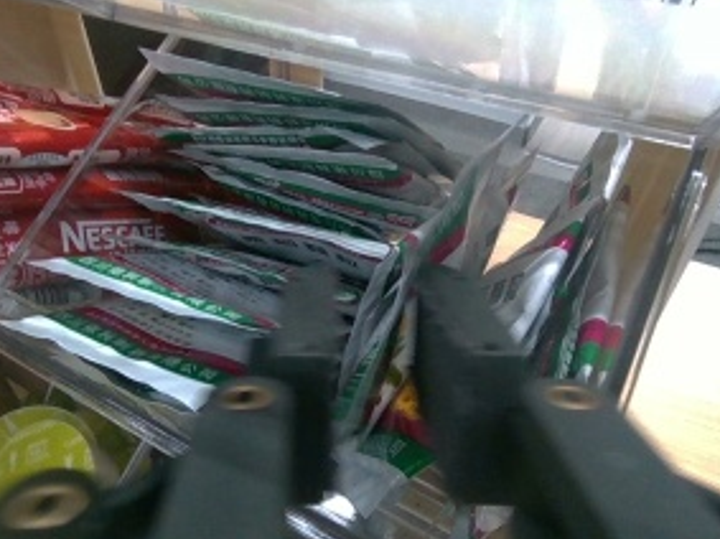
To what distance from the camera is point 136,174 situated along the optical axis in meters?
0.150

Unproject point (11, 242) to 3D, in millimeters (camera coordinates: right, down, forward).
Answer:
(-85, -7, 130)

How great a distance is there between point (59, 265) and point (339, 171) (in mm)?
74

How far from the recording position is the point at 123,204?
14.7cm

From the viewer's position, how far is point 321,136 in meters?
0.135

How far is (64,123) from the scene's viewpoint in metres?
0.140

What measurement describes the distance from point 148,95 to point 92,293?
0.057m

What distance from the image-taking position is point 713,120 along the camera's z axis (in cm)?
10.2

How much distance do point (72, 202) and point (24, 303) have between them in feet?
0.094

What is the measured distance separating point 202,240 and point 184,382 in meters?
0.061

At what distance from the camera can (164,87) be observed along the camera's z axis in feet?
0.491

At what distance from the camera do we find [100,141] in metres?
0.143

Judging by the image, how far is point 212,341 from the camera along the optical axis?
10.7cm

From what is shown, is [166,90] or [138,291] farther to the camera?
[166,90]

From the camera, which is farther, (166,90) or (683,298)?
(683,298)

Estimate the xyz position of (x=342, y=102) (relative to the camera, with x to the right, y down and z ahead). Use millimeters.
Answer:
(-4, -39, 130)

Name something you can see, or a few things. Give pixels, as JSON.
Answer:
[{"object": "green-striped sachet", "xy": [387, 364]}, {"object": "organiser box", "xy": [665, 214]}]

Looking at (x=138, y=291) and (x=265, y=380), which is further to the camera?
(x=138, y=291)
